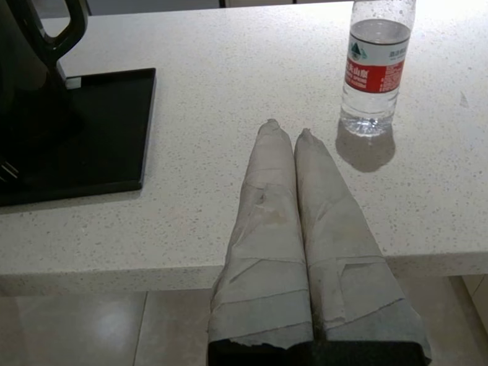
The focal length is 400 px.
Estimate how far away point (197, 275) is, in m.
0.368
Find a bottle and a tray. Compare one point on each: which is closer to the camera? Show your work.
Bottle: at (384, 7), depth: about 38.8 cm
Tray: at (92, 165), depth: about 46.1 cm
Compare the depths: 38.8 < 46.1
Closer: bottle
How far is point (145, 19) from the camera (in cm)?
76.7
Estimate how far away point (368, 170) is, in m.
0.440
